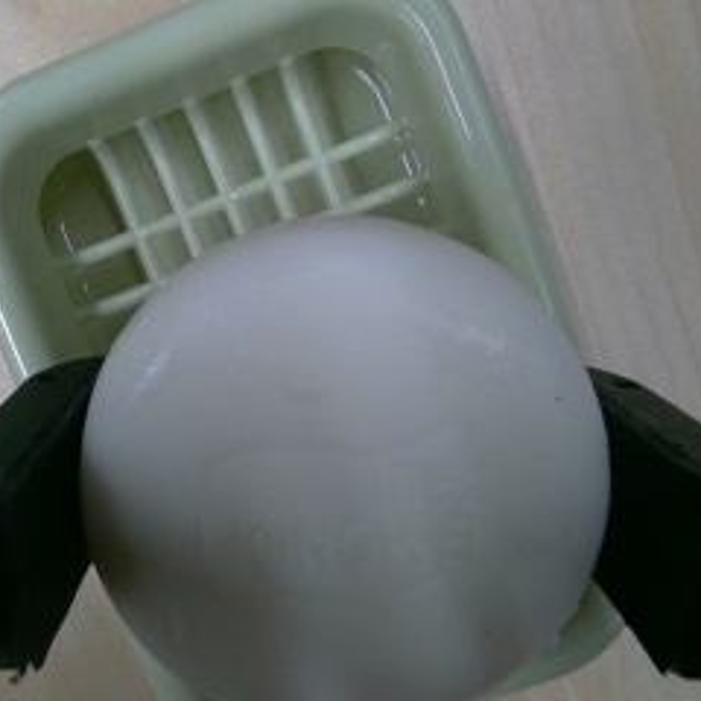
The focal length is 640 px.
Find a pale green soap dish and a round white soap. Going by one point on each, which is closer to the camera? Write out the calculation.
Pale green soap dish: pixel (264, 112), depth: about 10.7 cm
Round white soap: pixel (346, 439), depth: about 6.5 cm
Depths: 6.5 < 10.7
Closer to the camera: round white soap
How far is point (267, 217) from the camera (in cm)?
11.2
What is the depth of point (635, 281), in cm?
12.8
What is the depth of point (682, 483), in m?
0.068
